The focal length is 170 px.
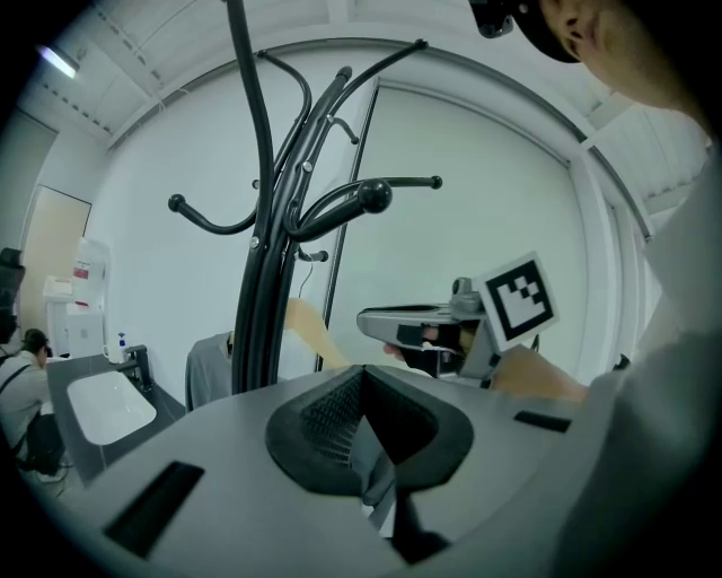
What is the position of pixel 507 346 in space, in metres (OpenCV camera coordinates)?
(0.117, 0.048, 0.109)

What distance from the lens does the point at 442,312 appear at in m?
0.17

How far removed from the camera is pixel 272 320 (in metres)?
0.17

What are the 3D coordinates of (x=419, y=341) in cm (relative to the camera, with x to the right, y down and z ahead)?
(5.6, 5.3, 15.8)

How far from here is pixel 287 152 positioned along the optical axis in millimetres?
165

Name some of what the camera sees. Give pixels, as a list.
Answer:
- grey garment (371, 469)

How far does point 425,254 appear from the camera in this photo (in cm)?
61.3

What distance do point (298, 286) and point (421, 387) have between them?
1.440 feet

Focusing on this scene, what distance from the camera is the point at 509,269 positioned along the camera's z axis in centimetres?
11.5

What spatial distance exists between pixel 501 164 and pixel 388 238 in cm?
79.0

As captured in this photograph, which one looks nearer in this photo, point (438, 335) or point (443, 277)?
point (438, 335)

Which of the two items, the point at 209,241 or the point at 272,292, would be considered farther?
the point at 209,241

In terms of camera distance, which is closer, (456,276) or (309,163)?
(309,163)

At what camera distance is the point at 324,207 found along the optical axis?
0.19 meters

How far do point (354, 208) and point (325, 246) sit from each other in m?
0.45

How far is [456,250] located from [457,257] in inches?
1.25

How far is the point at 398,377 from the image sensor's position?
0.09 meters

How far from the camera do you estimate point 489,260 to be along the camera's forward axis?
60.8cm
